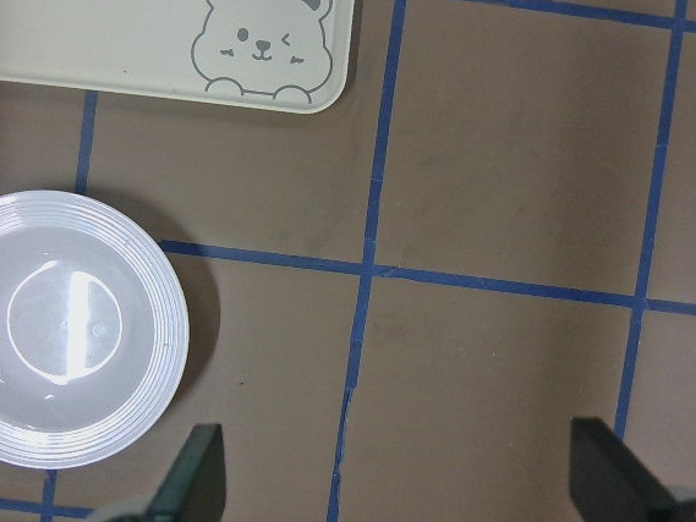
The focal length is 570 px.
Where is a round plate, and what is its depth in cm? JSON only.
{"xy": [72, 317], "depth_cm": 47.5}
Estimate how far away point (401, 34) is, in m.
0.475
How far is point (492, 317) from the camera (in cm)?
49.0
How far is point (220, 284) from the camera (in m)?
0.482
